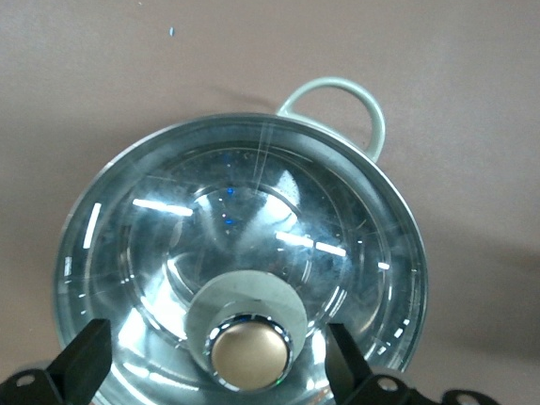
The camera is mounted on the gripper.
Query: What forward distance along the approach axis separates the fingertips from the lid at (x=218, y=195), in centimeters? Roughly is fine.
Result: Approximately 17 centimeters.
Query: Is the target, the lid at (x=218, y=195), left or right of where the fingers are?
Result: Left, no doubt.
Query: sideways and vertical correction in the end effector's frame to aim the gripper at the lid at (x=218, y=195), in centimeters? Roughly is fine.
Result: Go 1 centimeter to the left and 6 centimeters up.
